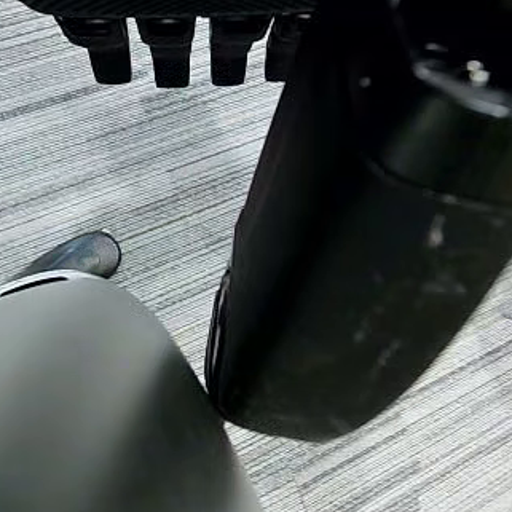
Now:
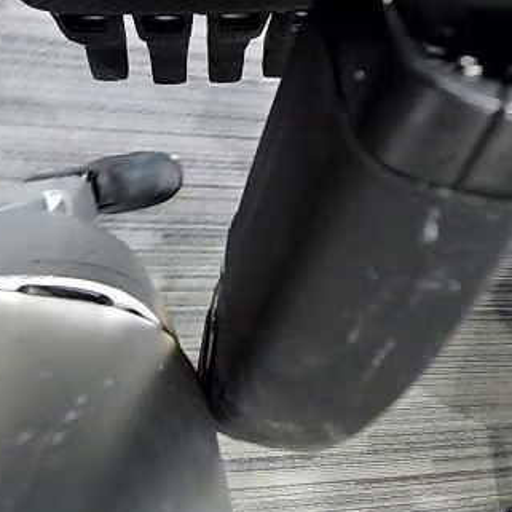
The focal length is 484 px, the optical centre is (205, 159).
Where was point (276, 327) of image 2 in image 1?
on the gripper
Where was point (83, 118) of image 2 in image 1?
[248, 135]
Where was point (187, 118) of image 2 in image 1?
hidden
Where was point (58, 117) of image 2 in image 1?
[228, 142]
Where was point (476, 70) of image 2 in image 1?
on the gripper
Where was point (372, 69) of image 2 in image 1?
on the gripper
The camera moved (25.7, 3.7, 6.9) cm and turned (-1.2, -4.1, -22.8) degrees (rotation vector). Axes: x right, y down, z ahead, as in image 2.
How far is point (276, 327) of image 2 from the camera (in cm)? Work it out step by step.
Same point in image 1: it moves with the camera, so can't triangulate
Depth by eye ≈ 7.0 cm
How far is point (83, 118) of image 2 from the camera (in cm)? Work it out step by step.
Same point in image 1: (248, 135)
Lens distortion: small
Corrected for the turn = (248, 135) rotated by (1.2, 4.1, 22.8) degrees = (290, 150)
Shift in x = 290 - 83 = 207 px
Pixels from centre = 290 - 205 = 85 px
Depth = (focal length * move right - pixels from centre * move ahead) / shift = (484 * 25.7 - 85 * 6.9) / 207 = (12438.8 - 586.5) / 207 = 11852.3 / 207 = 57.3 cm
